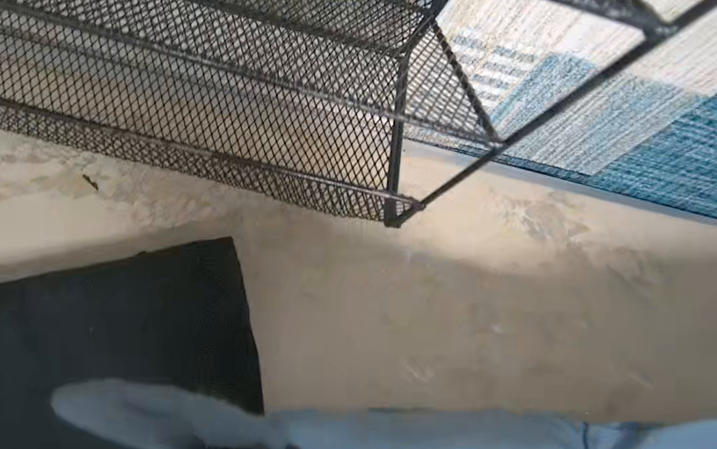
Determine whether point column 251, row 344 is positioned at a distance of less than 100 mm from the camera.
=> nope
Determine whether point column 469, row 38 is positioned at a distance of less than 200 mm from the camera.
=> nope
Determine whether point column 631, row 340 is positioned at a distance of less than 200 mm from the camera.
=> nope
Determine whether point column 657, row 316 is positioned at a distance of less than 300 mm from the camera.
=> nope
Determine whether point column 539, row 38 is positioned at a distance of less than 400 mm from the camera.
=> yep
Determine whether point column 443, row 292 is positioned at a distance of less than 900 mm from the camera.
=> yep
